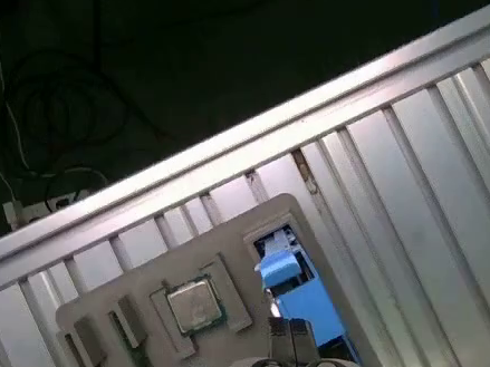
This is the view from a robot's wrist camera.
[request] How wide does the processor chip at (198,311) measure?
[reply] 1.3 in
[request] What's the depth of the processor chip at (198,311) in this frame?
[reply] 12.8 in
